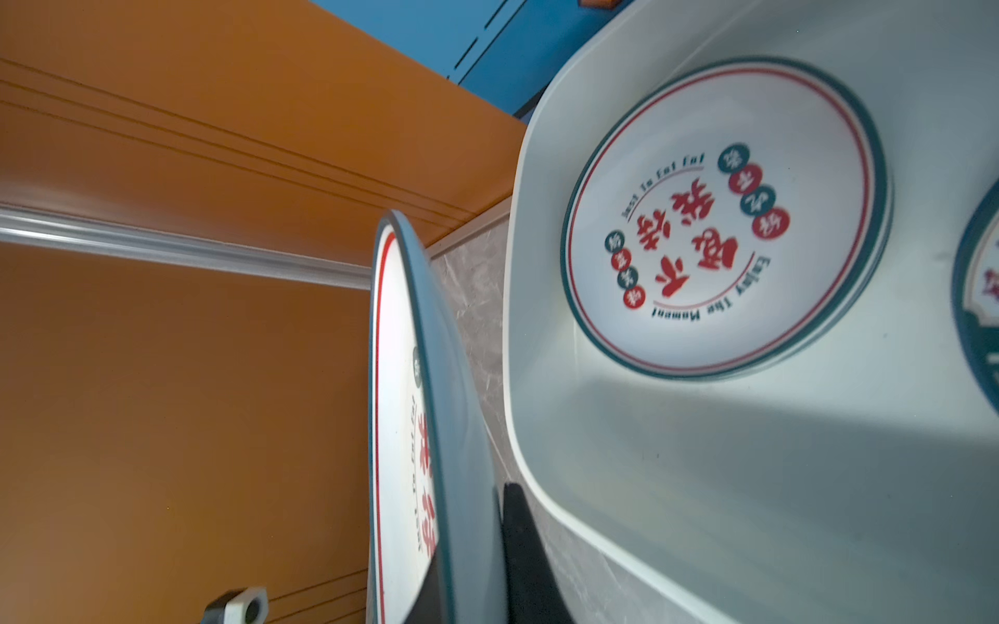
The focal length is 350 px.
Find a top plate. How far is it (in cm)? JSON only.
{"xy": [726, 228], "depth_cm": 22.9}
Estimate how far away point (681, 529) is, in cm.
21.4
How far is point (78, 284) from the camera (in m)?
0.59
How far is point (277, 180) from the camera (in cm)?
47.2
